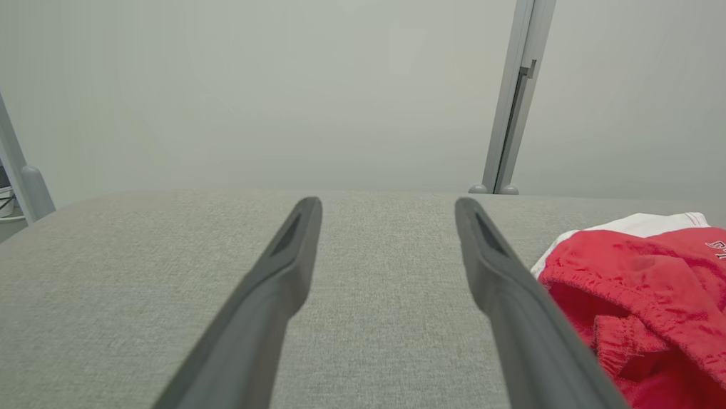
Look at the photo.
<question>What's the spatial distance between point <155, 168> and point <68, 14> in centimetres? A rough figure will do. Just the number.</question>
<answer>32</answer>
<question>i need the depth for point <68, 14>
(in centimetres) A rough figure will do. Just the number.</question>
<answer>65</answer>
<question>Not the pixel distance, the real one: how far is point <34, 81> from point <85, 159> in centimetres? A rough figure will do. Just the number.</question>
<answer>18</answer>
